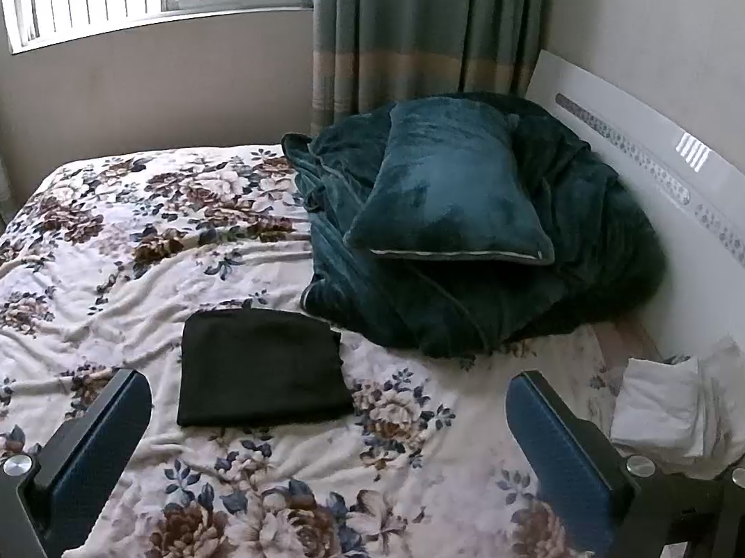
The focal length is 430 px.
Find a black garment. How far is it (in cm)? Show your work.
Location: (254, 366)
Edge pixels: (182, 366), (341, 369)
Apparent size = √((341 − 182)² + (369 − 366)²) = 159 px
Real size ≈ 31.6 cm
Depth = focal length × real size ÷ apparent size = 430 × 31.6 ÷ 159 = 85.5 cm
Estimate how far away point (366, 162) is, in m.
1.148
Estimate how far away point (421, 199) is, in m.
0.869
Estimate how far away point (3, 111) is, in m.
1.561
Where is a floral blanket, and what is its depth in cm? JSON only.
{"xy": [390, 542], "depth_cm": 56.2}
